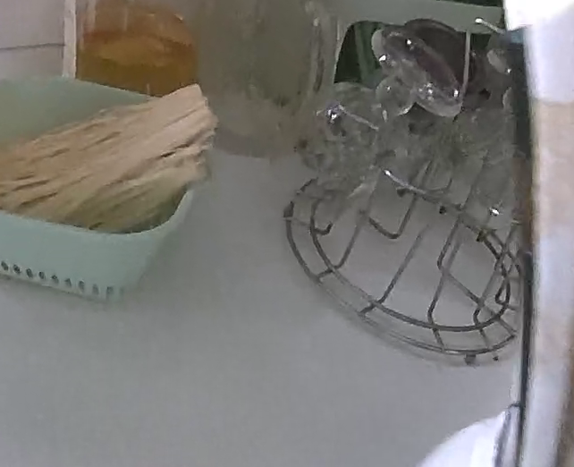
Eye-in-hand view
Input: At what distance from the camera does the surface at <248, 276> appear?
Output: 38.4cm.
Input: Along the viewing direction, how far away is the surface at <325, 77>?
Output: 42.0cm.
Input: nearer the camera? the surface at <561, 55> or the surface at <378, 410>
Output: The surface at <561, 55>.
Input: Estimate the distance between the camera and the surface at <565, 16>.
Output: 8.6cm.
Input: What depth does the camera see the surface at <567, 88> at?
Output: 9.2cm.
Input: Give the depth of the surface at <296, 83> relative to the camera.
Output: 46.9cm.
